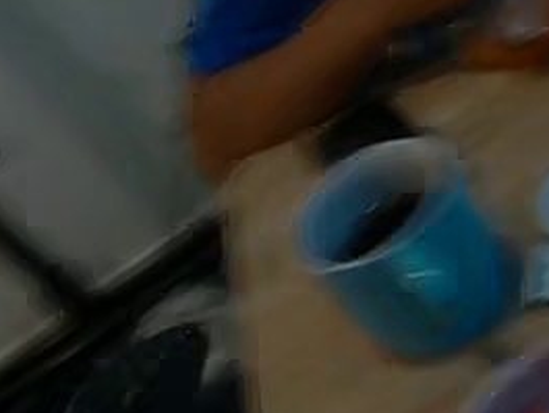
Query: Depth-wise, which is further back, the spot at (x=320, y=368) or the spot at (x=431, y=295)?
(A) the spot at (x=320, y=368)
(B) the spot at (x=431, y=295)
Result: A
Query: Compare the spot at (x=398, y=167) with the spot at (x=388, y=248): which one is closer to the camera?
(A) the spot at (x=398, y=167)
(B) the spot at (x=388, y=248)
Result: B
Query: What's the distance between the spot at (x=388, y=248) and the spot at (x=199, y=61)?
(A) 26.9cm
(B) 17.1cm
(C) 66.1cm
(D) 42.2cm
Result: D
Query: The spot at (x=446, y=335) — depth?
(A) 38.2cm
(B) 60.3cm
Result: A
